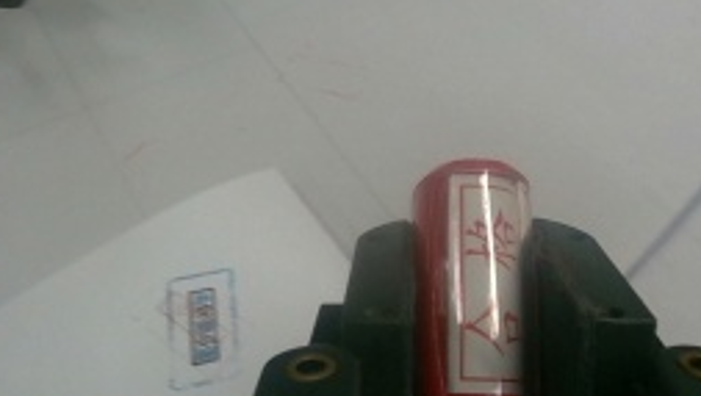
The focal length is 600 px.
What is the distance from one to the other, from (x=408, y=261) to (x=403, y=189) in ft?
0.606

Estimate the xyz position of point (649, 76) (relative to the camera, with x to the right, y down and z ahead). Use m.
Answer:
(0.164, -0.067, 0.318)

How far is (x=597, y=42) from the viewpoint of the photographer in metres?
0.336

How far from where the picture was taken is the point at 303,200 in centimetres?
27.5

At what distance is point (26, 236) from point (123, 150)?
56 millimetres

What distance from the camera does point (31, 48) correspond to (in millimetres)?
343

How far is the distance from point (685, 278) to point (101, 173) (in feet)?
0.863

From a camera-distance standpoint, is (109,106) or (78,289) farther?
(109,106)

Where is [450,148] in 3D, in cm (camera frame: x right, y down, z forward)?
(4.9, -2.4, 29.0)

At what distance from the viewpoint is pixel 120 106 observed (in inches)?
12.40

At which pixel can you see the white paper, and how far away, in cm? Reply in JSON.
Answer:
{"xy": [109, 364], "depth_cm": 21.6}

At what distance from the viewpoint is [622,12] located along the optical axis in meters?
0.353

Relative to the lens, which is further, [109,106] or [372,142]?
[109,106]

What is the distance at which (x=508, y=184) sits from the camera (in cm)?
9.6

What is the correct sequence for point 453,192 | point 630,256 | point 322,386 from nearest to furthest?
point 322,386 < point 453,192 < point 630,256

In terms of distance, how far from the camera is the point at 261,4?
1.189 ft

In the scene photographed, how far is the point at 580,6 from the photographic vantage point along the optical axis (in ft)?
1.169

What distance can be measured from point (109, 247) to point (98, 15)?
17.4cm

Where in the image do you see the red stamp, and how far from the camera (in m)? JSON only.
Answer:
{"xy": [472, 286], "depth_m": 0.089}
